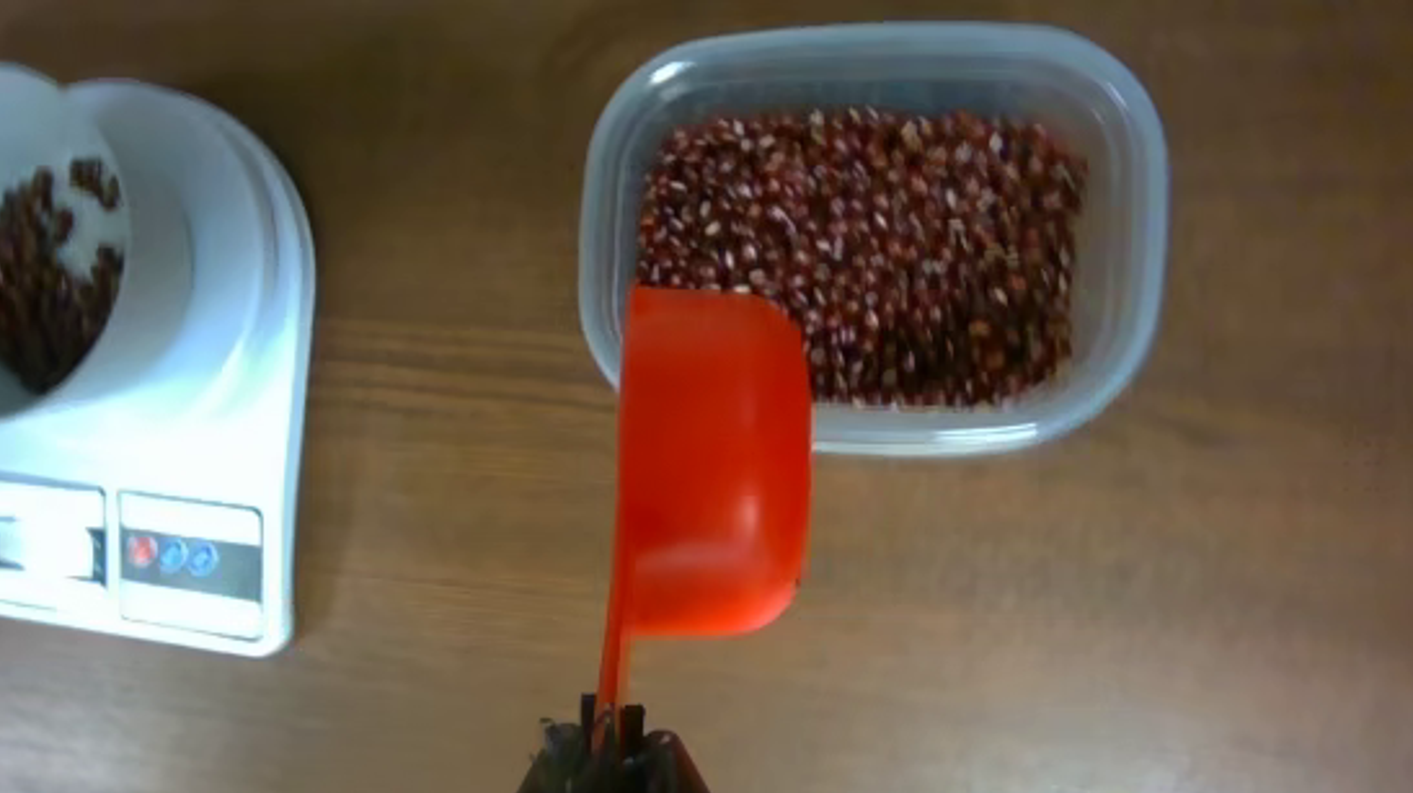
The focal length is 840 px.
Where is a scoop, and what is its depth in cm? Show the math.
Position in the image: (714, 396)
Edges: (617, 500), (808, 514)
Apparent span = sqrt((808 - 617)**2 + (514 - 500)**2) = 192 px
Real span ~ 2.6 cm
Depth = focal length * real span / apparent span = 840 * 2.6 / 192 = 11.4 cm
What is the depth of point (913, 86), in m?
0.251
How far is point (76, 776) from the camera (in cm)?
37.2
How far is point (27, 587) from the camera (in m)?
0.359
